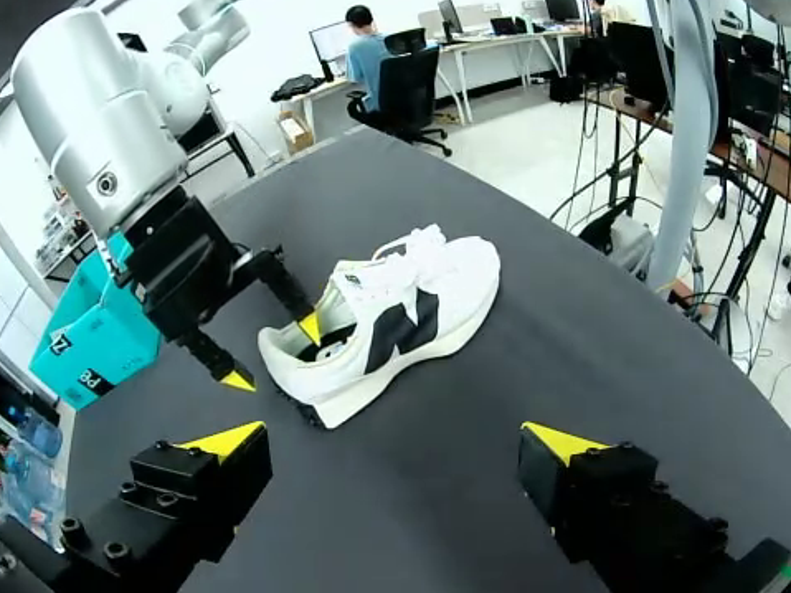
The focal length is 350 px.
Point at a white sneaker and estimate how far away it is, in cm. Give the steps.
Pixel: (400, 309)
Edges: (351, 261), (415, 363)
Size in the image = √((415 − 351)² + (363 − 261)²) = 120 px
True size ≈ 12.6 cm
Distance from the camera = focal length × true size / size in the image = 350 × 12.6 / 120 = 36.8 cm
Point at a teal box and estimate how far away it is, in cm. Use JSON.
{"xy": [98, 339], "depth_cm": 43.9}
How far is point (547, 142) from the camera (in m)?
2.312
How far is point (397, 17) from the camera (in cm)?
263.0
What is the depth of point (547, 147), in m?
2.263
